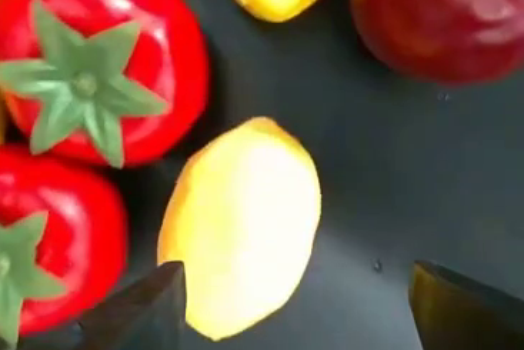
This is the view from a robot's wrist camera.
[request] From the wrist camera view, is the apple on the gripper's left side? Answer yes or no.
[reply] no
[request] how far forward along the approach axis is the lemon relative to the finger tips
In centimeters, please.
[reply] 5.4
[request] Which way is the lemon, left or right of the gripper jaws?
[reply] left
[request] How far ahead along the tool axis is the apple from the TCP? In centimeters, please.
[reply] 4.9
